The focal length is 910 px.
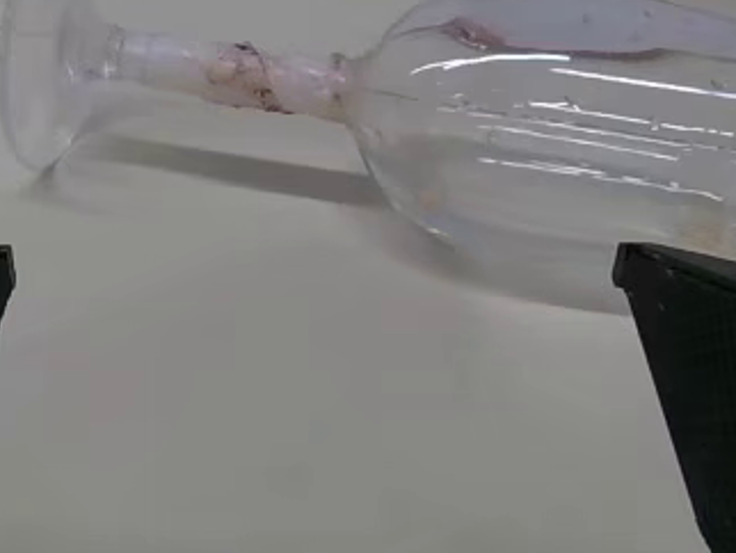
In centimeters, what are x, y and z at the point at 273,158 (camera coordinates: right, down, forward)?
(-2.7, -3.3, 25.1)

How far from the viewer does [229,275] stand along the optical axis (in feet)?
0.69

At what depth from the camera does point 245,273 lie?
0.21 meters

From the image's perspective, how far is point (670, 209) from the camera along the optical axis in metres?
0.25

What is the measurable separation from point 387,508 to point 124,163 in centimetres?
12.7

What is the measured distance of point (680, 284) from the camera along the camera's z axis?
0.317 feet

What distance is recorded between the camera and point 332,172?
24.9cm

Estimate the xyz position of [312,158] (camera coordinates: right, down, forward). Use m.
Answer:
(-0.016, -0.033, 0.253)

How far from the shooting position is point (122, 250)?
21.1 cm

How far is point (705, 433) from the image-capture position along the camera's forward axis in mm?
94

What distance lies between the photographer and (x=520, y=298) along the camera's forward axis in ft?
0.73

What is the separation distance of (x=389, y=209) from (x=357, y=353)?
0.06 m

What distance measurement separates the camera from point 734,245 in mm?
251

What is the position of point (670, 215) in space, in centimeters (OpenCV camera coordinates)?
(7.7, -1.6, 24.7)

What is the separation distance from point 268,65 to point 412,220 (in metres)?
0.06
